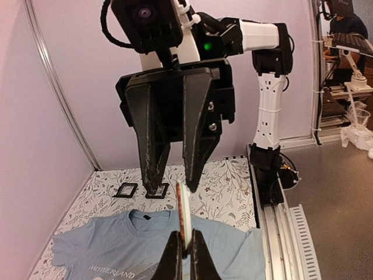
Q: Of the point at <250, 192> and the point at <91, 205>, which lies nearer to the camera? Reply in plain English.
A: The closer one is the point at <250, 192>.
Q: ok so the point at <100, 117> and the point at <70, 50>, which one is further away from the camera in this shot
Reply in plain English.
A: That's the point at <100, 117>.
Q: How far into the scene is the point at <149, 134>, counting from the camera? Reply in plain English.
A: 12.6 centimetres or so.
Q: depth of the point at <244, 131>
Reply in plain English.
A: It's roughly 75.0 centimetres from the lens.
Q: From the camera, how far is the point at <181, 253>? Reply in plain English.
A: 7.2 centimetres or so.
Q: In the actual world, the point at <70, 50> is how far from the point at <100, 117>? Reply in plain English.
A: Straight line: 31.4 centimetres.
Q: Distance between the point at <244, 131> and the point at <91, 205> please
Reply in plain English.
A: Approximately 66.8 centimetres.
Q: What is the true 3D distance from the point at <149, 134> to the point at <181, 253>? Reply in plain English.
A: approx 7.6 centimetres
